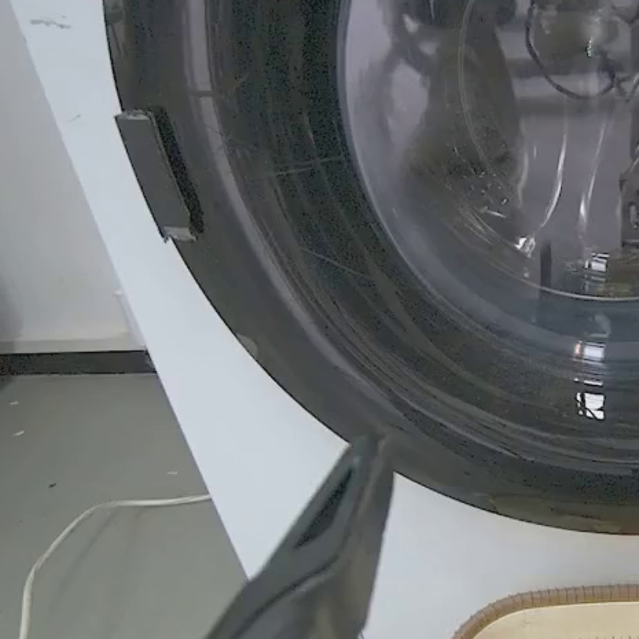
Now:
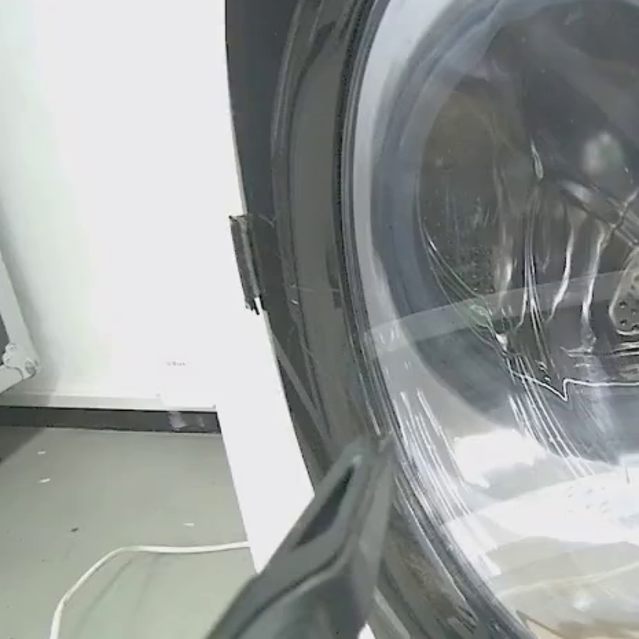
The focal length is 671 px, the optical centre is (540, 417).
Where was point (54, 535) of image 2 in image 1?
[30, 493]
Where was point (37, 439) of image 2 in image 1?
[7, 388]
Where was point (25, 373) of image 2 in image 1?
out of view
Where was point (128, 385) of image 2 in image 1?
[95, 326]
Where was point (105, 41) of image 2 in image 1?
out of view
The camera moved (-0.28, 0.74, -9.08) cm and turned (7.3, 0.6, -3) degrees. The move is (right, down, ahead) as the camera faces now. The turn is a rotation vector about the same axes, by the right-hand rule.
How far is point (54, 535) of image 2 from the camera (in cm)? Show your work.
In image 1: (30, 493)
Lens distortion: too large to triangulate
Estimated depth ≈ 95.6 cm
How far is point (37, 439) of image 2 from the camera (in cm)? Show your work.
In image 1: (7, 388)
Lens distortion: too large to triangulate
Estimated depth ≈ 120.3 cm
